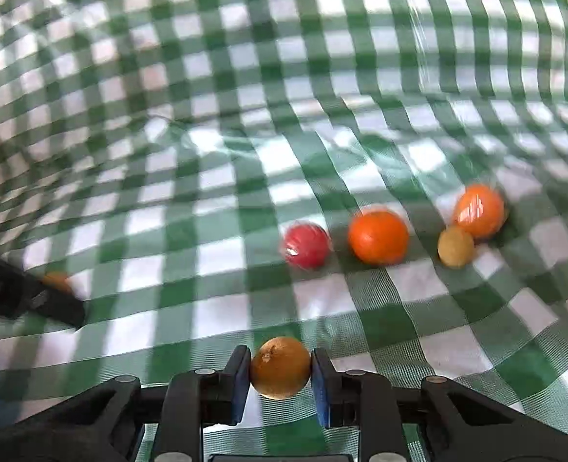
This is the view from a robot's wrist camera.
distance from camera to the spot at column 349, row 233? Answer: Approximately 23.1 cm
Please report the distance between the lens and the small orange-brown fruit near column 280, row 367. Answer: Approximately 11.8 cm
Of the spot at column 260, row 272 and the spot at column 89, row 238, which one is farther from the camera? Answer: The spot at column 89, row 238
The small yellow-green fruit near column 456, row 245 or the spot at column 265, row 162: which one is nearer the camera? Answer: The small yellow-green fruit near column 456, row 245
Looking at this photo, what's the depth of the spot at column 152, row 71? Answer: Approximately 42.8 cm
